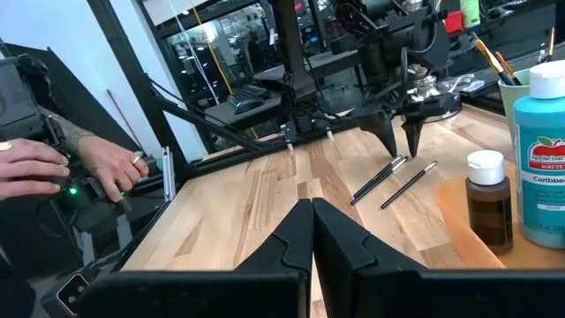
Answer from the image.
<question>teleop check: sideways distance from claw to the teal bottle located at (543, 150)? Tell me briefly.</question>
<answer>My estimate is 19.1 cm to the right.</answer>
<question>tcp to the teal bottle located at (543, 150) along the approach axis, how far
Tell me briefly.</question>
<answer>Around 11.8 cm to go.</answer>
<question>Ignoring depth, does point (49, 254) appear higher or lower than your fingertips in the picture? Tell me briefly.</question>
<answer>Point (49, 254) is lower in the picture.</answer>
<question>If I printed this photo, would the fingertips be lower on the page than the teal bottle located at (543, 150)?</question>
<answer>Yes.</answer>
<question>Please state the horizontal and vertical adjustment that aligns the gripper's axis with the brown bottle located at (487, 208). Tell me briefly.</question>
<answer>16.5 cm to the right and 7.3 cm down.</answer>
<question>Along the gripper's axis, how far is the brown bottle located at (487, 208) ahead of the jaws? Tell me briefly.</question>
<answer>Estimated 12.5 cm.</answer>
